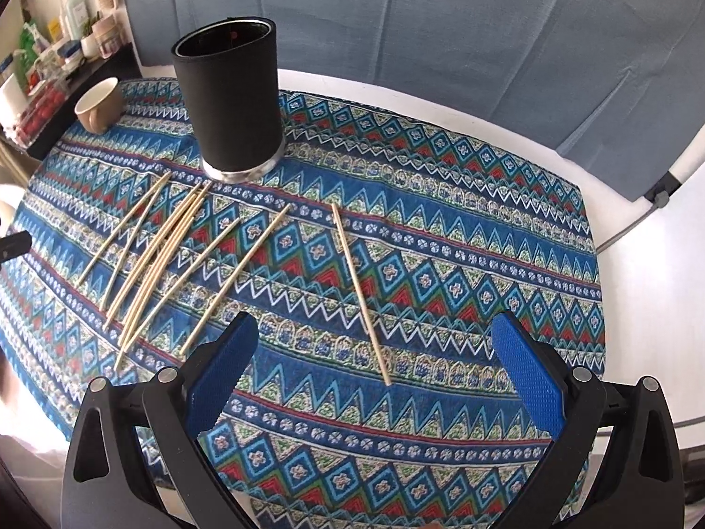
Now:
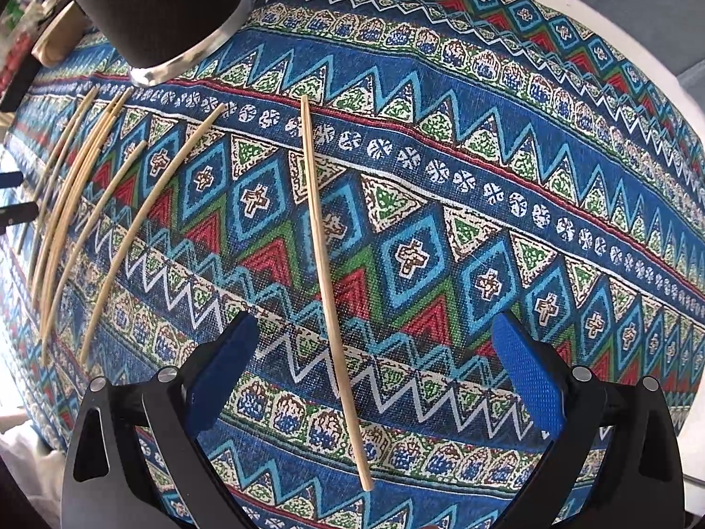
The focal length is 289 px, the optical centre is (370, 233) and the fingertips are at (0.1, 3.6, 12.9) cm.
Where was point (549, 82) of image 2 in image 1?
[450, 185]
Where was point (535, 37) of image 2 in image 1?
[445, 157]
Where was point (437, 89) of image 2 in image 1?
[393, 198]
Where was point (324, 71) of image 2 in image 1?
[339, 190]
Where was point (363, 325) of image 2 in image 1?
[374, 300]
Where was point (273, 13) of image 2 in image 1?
[304, 150]
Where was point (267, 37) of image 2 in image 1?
[304, 166]
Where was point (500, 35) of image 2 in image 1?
[424, 161]
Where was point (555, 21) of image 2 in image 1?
[458, 143]
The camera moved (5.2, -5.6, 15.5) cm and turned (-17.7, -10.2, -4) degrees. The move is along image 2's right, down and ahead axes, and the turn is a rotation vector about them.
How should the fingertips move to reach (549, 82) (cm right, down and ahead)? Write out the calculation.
In image 1: (450, 185)
Lens distortion: too large to triangulate
Depth ≈ 13.8 cm
Right of the camera ≈ 11.3 cm
Down from the camera ≈ -9.6 cm
From the fingertips = (right, down, depth) - fingertips = (11.3, -9.6, 13.8) - (0.1, 3.6, 12.9) = (11.2, -13.2, 0.9) cm
Between the fingers? no
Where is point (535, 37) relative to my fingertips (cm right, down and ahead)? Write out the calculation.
In image 1: (445, 157)
Lens distortion: too large to triangulate
Depth ≈ 14.8 cm
Right of the camera ≈ 12.0 cm
Down from the camera ≈ -14.3 cm
From the fingertips = (right, down, depth) - fingertips = (12.0, -14.3, 14.8) - (0.1, 3.6, 12.9) = (11.9, -17.9, 1.9) cm
Between the fingers? no
